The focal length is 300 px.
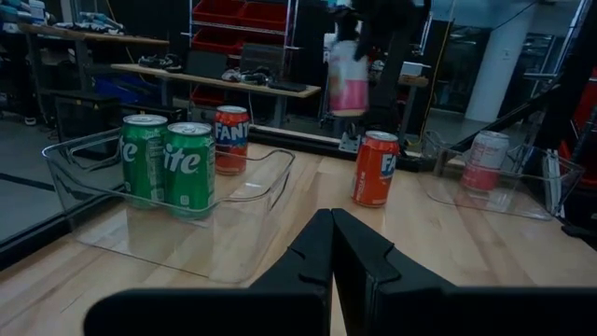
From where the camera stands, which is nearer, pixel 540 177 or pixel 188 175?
pixel 188 175

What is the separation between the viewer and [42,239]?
1.103ft

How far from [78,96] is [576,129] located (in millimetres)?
3515

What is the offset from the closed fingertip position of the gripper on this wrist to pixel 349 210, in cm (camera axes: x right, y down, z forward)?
(7.1, 4.7, 39.8)

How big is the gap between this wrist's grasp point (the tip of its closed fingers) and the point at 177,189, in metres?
0.335

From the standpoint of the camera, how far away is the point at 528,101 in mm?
651

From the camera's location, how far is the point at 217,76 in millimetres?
2902

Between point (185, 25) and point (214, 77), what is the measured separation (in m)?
1.500

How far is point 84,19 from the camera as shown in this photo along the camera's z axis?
11.112 ft

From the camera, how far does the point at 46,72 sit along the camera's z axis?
3.285m

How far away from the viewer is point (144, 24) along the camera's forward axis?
3.956m

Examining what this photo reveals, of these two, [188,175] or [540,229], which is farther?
[540,229]

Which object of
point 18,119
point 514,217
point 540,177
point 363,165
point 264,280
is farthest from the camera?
point 18,119

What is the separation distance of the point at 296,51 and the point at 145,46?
178.7cm

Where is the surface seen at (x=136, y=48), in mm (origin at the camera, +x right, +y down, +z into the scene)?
(-1924, -1442, 3513)

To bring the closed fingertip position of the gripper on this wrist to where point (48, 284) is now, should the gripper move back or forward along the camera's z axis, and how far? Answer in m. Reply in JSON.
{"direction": "forward", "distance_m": 0.182}

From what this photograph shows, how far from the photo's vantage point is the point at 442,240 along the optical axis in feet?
1.488

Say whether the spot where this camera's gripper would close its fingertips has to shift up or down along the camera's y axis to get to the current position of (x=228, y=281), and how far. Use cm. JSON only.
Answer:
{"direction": "down", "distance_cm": 10.0}

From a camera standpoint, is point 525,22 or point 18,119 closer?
point 18,119

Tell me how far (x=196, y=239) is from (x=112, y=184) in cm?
15.0

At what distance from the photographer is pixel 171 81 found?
10.836ft

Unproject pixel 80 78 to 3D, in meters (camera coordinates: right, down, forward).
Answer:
(-2.382, -0.998, 3.237)

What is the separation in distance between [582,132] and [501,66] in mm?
4011

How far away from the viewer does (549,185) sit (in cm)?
63.1

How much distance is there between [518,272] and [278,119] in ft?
9.525

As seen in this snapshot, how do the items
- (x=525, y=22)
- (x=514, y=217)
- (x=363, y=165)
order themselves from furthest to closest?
(x=525, y=22)
(x=514, y=217)
(x=363, y=165)

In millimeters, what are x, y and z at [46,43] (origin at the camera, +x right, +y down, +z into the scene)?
(-2798, -1403, 3288)
